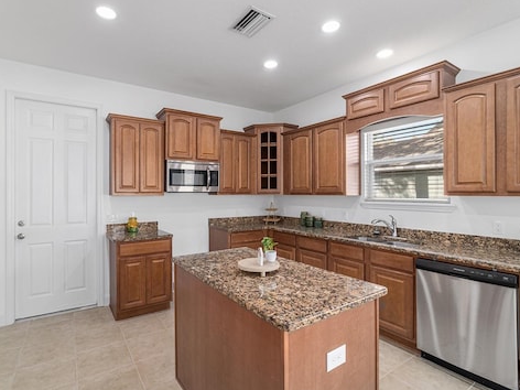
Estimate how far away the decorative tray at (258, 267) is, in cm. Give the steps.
Endpoints: (237, 263), (279, 269)
Physical size ≈ 26.3 cm
Apparent size = √((279 - 237)² + (269 - 263)²) = 42 px
Focal length ≈ 290 px
Distance = focal length · physical size / apparent size = 290 · 26.3 / 42 = 181.6 cm
